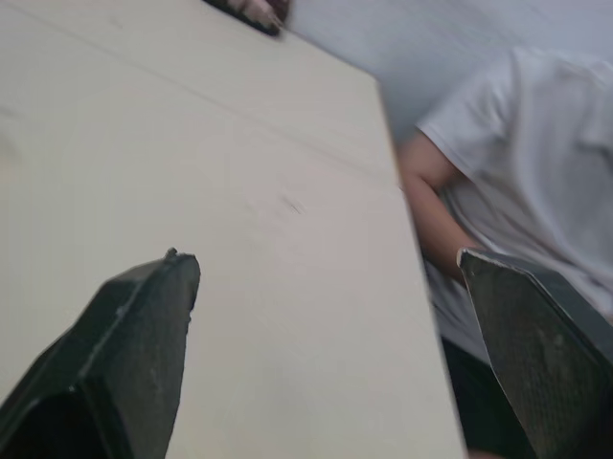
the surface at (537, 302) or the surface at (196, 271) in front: The surface at (537, 302)
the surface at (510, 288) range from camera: 7.7 centimetres
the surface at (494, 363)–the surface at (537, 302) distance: 2.5 centimetres
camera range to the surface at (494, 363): 8.6 centimetres
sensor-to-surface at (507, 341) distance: 7.9 centimetres
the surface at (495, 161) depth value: 62.7 centimetres
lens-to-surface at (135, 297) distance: 6.7 centimetres
